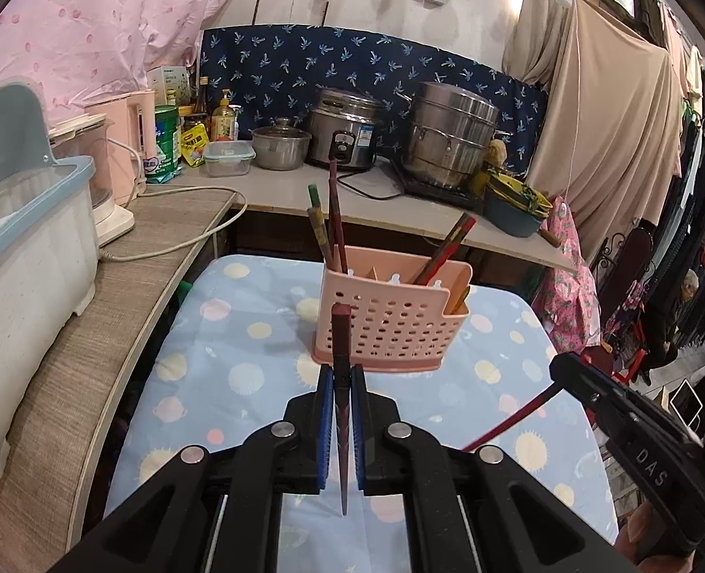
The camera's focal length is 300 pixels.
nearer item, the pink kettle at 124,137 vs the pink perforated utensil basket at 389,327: the pink perforated utensil basket
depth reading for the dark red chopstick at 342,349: 4.3 inches
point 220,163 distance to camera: 27.2 inches
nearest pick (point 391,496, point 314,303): point 391,496
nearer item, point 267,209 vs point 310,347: point 310,347
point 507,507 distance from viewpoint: 1.7 inches
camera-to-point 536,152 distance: 39.0 inches
